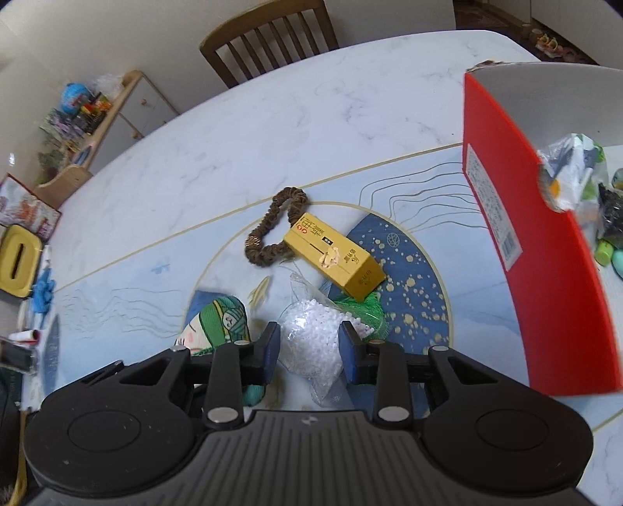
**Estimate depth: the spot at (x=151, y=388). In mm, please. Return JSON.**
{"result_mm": 61}

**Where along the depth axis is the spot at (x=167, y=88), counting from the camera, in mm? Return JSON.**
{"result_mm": 968}

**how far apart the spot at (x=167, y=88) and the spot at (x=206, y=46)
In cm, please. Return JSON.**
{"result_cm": 33.6}

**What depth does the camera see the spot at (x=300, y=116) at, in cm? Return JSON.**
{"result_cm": 34.9}

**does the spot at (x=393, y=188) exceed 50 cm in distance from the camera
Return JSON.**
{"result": false}

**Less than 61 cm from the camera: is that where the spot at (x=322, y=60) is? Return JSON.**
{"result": true}

